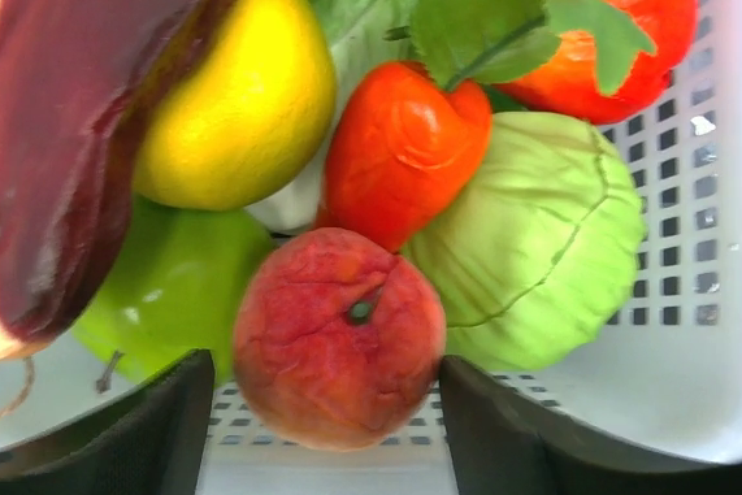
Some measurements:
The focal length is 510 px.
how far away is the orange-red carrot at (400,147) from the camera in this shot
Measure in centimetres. 13.9 centimetres
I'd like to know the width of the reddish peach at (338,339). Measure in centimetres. 5.6 centimetres
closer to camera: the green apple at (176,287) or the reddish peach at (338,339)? the reddish peach
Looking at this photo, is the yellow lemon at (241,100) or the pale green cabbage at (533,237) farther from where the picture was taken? the pale green cabbage
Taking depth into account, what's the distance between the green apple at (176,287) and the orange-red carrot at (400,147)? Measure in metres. 0.080 metres
